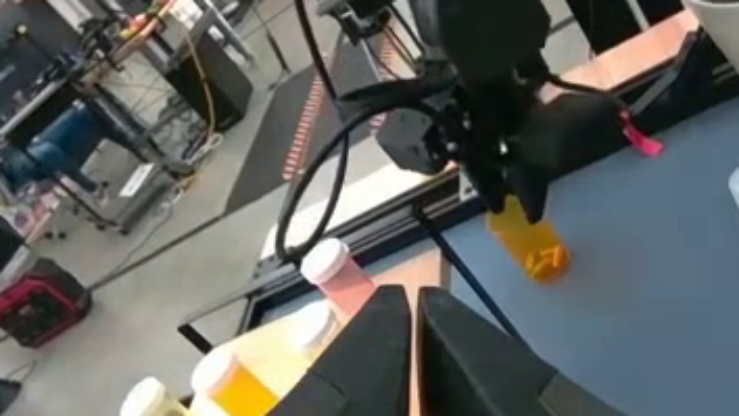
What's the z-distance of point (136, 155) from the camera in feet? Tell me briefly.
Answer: The image puts point (136, 155) at a depth of 14.3 feet.
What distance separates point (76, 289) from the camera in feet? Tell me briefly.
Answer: The depth at point (76, 289) is 11.9 feet.
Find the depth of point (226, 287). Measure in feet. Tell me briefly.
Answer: The depth at point (226, 287) is 9.4 feet.
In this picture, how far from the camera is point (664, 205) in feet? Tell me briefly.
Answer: Along the camera's viewing axis, point (664, 205) is 1.7 feet out.
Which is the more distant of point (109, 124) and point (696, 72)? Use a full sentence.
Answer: Of point (109, 124) and point (696, 72), the more remote from the camera is point (109, 124).
